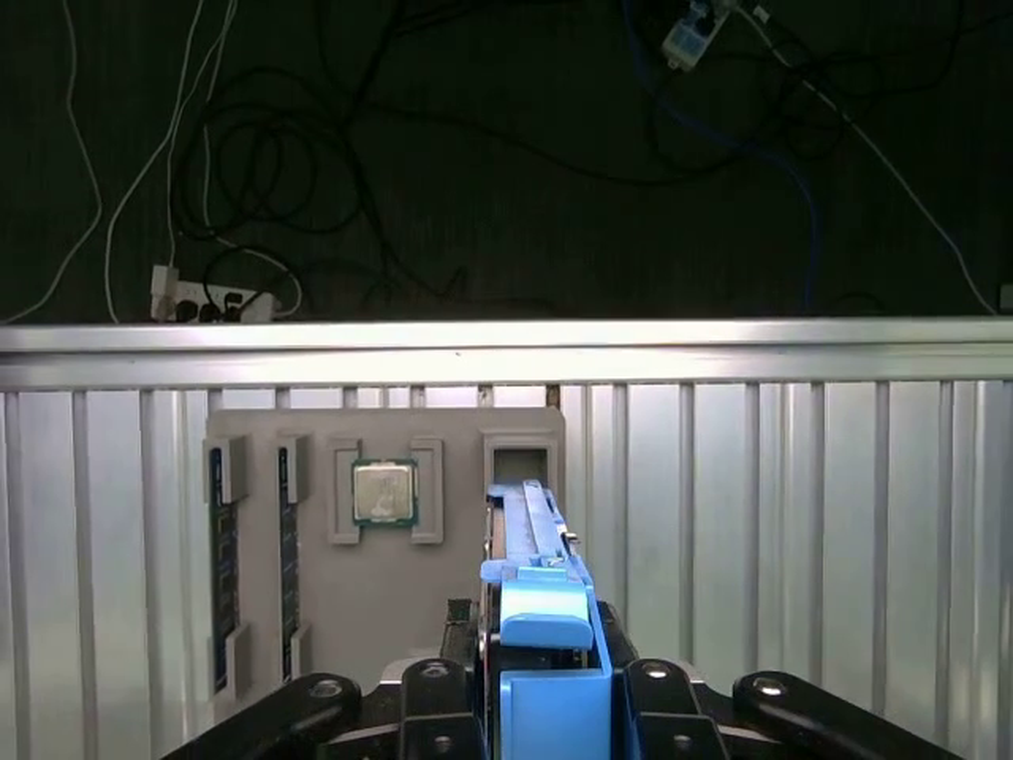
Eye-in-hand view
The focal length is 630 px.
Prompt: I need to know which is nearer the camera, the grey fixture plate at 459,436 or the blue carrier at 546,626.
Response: the blue carrier

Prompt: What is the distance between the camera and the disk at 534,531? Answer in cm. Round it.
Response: ~18 centimetres

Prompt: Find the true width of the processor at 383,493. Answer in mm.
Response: ~37 millimetres

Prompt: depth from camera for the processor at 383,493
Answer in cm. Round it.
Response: ~35 centimetres

